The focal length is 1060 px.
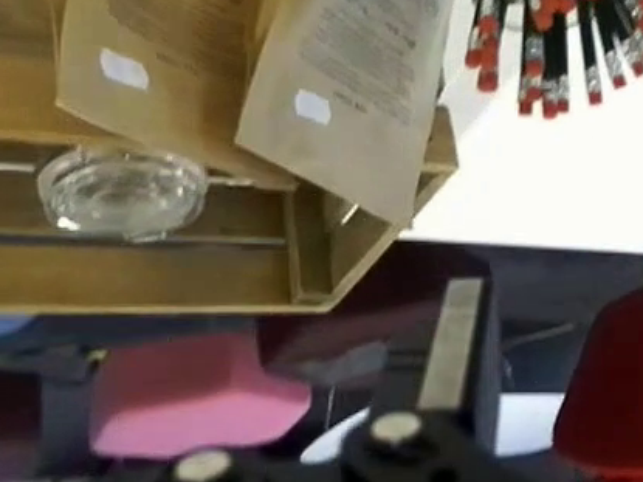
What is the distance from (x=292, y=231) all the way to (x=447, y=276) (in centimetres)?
146.2

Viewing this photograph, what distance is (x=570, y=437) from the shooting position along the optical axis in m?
2.41

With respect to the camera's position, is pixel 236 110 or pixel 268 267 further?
pixel 268 267

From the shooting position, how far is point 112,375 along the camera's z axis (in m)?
2.61

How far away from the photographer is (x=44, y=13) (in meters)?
0.58

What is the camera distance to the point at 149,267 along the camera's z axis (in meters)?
0.77

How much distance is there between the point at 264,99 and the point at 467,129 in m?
0.40

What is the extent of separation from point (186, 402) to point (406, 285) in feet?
2.03

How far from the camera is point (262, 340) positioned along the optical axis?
239.9 centimetres

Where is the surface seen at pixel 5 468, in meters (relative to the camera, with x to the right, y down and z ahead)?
(-0.690, 0.514, 2.691)

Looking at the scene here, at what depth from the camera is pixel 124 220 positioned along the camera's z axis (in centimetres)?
70.9

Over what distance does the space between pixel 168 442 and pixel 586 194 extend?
194.2cm

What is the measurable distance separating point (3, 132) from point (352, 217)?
0.913ft

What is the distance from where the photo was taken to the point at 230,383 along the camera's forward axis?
2522 millimetres

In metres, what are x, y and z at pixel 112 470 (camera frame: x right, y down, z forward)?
(-0.692, 0.792, 4.022)

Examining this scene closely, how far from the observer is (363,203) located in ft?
1.73

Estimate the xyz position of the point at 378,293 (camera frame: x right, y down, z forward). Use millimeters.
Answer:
(122, 108, 2219)

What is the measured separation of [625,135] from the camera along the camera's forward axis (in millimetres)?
889

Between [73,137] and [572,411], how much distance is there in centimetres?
210.0
